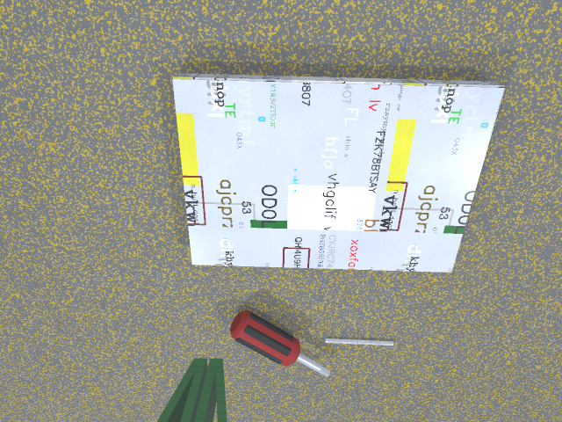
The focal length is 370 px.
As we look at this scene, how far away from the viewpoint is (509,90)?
0.211 m

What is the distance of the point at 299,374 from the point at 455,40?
277mm

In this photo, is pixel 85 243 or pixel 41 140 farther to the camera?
pixel 85 243

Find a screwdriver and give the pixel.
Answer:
(270, 341)

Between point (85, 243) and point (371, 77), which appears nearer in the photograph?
point (371, 77)

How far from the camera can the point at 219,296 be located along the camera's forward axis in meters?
0.284

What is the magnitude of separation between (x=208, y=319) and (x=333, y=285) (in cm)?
10.4

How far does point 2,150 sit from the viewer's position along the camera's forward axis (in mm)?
233

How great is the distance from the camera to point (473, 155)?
0.691 ft

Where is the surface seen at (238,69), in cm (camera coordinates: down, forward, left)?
(-8.0, 20.8, 2.4)

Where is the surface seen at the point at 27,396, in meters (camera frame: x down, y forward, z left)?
(0.173, 0.342, 0.237)

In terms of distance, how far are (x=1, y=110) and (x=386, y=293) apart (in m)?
0.284

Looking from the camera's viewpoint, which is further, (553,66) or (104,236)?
(104,236)

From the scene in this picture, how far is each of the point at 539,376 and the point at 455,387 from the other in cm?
7.1

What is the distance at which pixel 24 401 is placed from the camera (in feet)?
1.134

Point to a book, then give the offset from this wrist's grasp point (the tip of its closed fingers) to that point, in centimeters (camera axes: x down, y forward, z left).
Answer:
(330, 169), offset (-6.3, 12.6, -4.7)

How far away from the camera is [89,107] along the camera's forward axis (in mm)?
219

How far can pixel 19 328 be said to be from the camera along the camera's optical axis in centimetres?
30.3

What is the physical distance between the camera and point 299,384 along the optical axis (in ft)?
1.075
